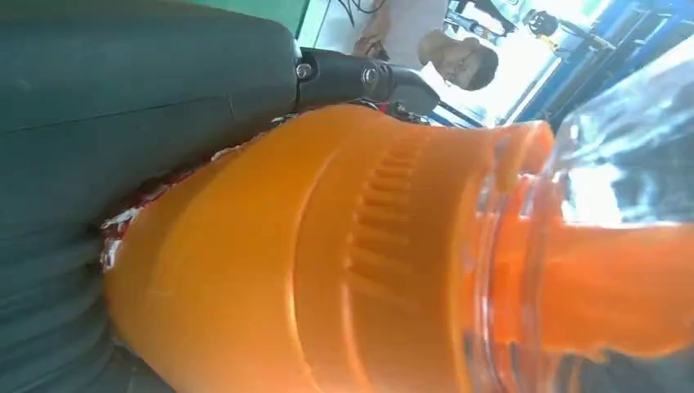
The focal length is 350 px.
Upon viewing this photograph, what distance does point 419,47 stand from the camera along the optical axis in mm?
1442
